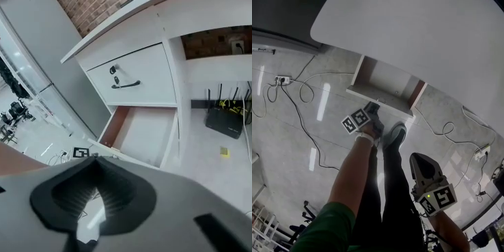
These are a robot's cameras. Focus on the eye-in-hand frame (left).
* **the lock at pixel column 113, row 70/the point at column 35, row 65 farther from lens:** point at column 35, row 65
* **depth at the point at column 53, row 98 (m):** 0.619
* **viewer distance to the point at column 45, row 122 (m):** 2.131
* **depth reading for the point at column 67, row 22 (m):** 0.498
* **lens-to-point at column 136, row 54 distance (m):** 0.228
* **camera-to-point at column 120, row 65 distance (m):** 0.274
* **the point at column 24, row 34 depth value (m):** 0.279
